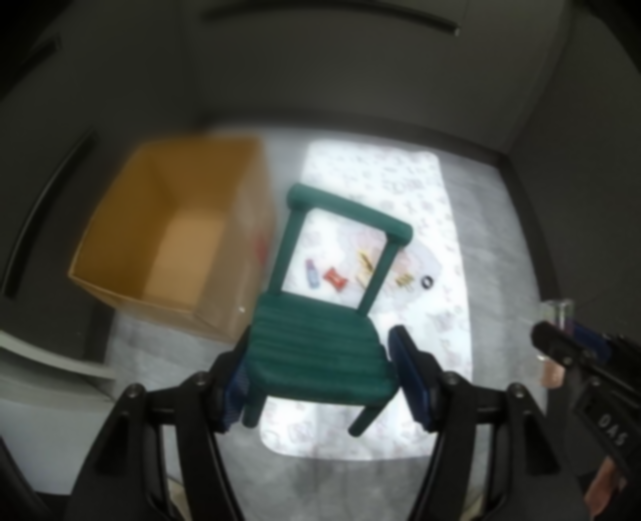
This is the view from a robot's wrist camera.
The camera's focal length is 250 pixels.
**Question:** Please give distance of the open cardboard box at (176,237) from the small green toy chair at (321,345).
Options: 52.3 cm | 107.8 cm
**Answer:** 52.3 cm

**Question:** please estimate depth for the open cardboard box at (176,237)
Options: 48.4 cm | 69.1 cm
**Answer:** 48.4 cm

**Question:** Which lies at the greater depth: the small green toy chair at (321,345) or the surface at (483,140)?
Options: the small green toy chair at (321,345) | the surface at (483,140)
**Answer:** the surface at (483,140)

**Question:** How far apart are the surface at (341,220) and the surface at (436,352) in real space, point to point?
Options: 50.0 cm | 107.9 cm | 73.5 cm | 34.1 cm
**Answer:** 34.1 cm

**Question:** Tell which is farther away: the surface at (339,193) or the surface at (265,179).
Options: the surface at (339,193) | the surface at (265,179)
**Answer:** the surface at (339,193)

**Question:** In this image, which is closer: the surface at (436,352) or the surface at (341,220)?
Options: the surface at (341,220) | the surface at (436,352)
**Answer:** the surface at (436,352)

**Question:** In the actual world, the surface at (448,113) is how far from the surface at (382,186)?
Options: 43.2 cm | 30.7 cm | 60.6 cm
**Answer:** 30.7 cm

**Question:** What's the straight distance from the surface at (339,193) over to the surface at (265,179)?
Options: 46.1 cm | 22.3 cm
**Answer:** 22.3 cm

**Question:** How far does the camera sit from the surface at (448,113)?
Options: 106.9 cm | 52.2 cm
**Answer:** 52.2 cm

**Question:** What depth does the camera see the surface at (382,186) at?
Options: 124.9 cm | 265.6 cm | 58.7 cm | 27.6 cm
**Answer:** 58.7 cm

